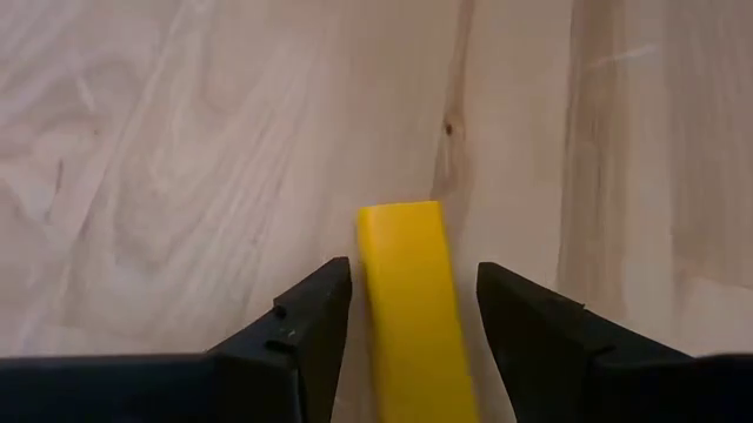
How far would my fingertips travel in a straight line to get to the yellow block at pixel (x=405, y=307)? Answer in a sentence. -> The gap from the gripper tips to the yellow block at pixel (x=405, y=307) is around 9 mm.
